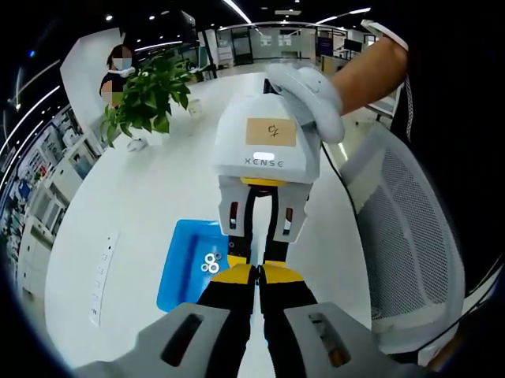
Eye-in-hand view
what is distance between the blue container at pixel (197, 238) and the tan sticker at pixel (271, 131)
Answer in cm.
It's about 28 cm.
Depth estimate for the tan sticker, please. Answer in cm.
Estimated at 8 cm.
